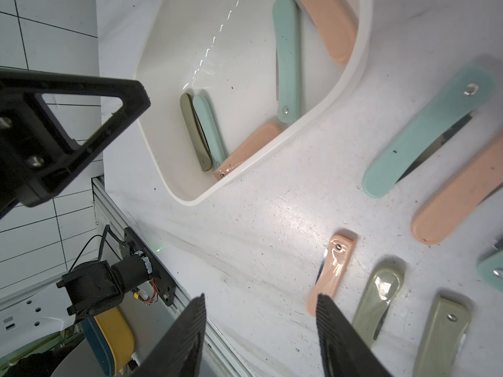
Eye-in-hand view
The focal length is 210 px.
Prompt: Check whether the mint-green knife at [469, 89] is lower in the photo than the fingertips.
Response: no

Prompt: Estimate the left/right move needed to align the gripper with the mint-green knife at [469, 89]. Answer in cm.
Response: right by 12.9 centimeters

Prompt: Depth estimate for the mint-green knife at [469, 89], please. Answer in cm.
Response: 13.1 centimeters

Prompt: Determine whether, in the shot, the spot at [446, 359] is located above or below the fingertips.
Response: below

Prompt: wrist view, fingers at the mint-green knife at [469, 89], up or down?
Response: up

